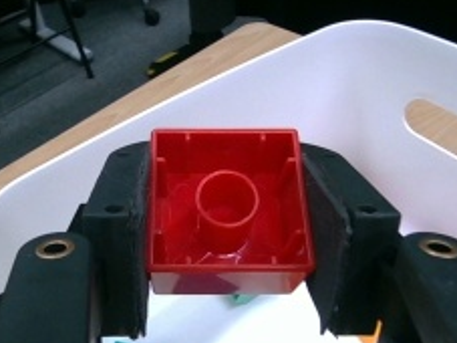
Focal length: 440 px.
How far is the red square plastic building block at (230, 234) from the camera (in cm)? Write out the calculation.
Actual size ≈ 3.9 cm
Endpoints: (230, 130), (230, 293)
Size in pixels = 293 - 130 = 163 px
Distance = focal length · actual size / size in pixels = 440 · 3.9 / 163 = 10.5 cm
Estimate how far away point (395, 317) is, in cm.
7.7
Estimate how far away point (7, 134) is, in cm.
157.9
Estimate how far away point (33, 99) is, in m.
1.708
